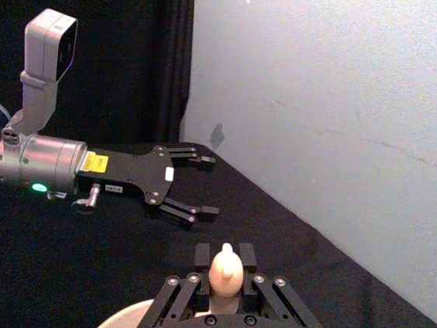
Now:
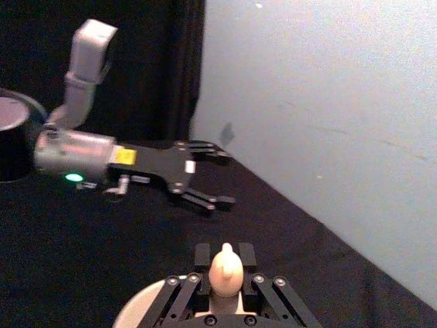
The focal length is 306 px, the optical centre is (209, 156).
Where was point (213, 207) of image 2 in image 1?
[194, 219]
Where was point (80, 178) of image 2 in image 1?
[45, 189]
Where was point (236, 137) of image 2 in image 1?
[227, 139]
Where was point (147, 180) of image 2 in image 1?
[120, 189]
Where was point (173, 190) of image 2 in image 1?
[150, 200]
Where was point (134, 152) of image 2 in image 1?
[106, 158]
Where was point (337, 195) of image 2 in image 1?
[332, 200]
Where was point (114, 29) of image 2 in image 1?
[74, 20]
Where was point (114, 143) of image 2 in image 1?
[84, 148]
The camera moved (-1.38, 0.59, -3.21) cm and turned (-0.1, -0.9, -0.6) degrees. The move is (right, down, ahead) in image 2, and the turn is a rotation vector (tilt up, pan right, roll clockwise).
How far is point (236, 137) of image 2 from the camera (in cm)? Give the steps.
Same point in image 1: (227, 139)
Lens distortion: small
With the camera's turn undone = (227, 139) rotated by (0.1, 0.9, 0.6) degrees = (232, 139)
Disparity in x = 232 - 236 = -4 px, too small to triangulate
Depth by eye ≈ 80.1 cm
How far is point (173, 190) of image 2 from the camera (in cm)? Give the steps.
Same point in image 1: (150, 200)
Lens distortion: small
With the camera's turn undone = (150, 200) rotated by (0.1, 0.9, 0.6) degrees = (155, 199)
Disparity in x = 155 - 173 = -18 px
Pixels from centre = 155 - 209 = -54 px
Depth = (focal length * move right - pixels from centre * move ahead) / disparity = (306 * (-1.38) - (-54) * (-3.21)) / (-18) = (-422.28 - 173.34) / (-18) = -595.62 / (-18) = 33.1 cm
